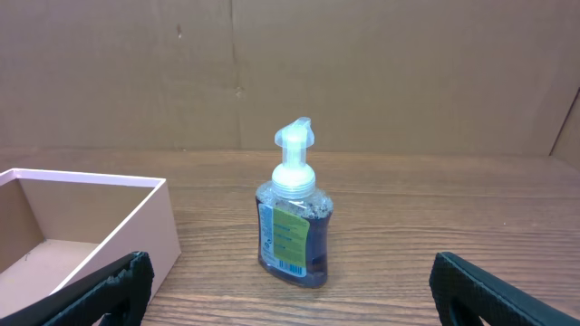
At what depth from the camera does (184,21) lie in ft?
1.736

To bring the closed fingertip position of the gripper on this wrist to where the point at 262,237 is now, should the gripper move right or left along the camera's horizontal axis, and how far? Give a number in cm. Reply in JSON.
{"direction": "left", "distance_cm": 2.7}

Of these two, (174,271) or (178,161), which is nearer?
(174,271)

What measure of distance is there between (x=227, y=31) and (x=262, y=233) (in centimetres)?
39.5

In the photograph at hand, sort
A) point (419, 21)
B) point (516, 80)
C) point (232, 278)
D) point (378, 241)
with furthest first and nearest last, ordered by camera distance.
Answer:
point (516, 80) → point (419, 21) → point (378, 241) → point (232, 278)

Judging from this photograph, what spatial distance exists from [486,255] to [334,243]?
18.4 cm

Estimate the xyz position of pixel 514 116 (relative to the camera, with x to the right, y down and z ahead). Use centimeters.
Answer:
(46.0, -9.2, 59.0)

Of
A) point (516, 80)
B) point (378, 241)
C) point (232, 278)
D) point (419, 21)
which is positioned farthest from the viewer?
point (516, 80)

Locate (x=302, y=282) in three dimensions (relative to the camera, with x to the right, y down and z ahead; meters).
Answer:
(0.016, 0.127, 0.308)

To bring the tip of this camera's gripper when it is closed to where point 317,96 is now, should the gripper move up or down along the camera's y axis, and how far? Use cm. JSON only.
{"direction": "up", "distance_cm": 16.4}

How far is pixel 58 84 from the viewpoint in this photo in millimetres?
585

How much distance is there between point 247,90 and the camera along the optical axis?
1.909 feet

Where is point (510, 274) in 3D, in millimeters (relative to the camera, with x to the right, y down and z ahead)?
(253, 128, 330)

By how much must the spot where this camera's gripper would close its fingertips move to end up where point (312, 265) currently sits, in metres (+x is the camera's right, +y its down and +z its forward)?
(0.026, 0.072, 0.206)

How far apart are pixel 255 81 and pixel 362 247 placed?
0.370 meters

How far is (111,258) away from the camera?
0.749ft

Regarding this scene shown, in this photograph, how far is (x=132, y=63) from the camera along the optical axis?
56.4 cm

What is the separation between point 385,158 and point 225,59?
1.229ft

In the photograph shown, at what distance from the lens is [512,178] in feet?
1.746

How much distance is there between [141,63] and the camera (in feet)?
1.850

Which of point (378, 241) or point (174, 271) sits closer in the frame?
point (174, 271)

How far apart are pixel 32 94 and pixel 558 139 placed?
1091mm

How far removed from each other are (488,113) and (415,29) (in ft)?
0.766

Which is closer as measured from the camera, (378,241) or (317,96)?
(378,241)

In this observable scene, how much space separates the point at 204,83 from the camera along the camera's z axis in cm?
57.8

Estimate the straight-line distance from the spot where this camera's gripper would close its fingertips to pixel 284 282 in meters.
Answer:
0.244

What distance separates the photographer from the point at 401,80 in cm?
56.6
